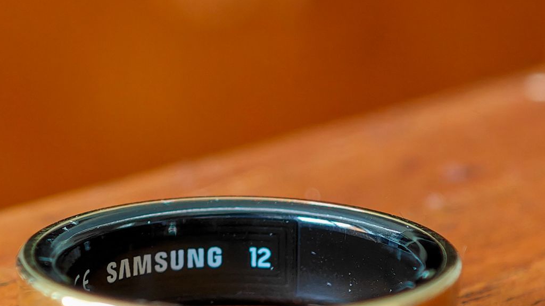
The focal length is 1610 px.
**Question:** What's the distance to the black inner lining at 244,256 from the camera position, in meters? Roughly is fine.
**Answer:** About 0.11 meters.

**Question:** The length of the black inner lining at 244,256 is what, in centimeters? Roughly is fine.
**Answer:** About 3 centimeters.

